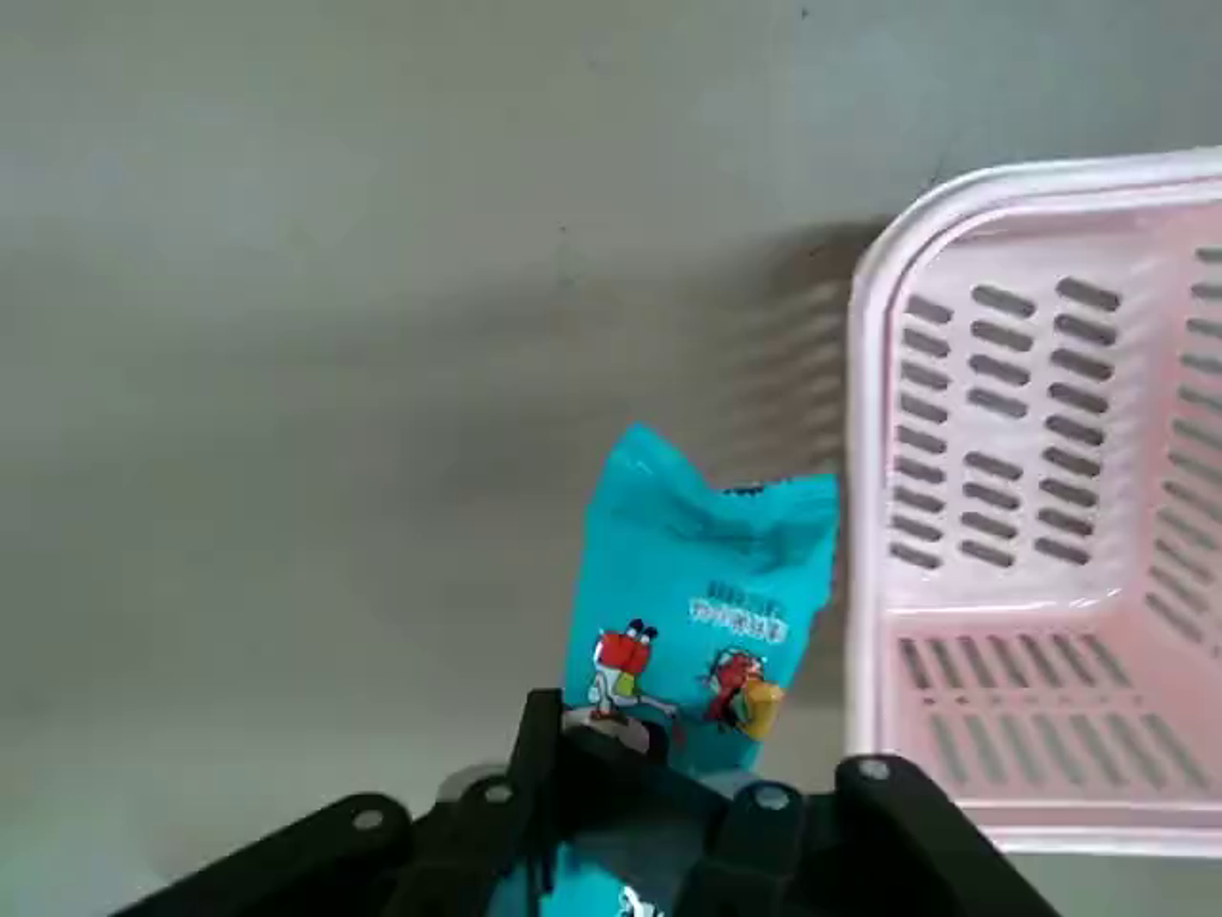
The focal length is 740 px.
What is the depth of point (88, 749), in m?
0.574
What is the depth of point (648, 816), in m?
0.107
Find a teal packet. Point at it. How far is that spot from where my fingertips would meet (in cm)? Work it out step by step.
Where the fingertips would meet: at (573, 721), depth ≈ 15.6 cm
Teal packet: at (707, 581), depth ≈ 13.7 cm
Forward = object depth - fingertip depth = 13.7 - 15.6 = -1.9 cm
Right of the fingertips ≈ 2.6 cm
Down from the fingertips ≈ -3.2 cm
Total distance = √(forward² + right² + down²) = √((-1.9)² + 2.6² + (-3.2)²) = 4.5 cm
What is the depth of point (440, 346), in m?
0.429
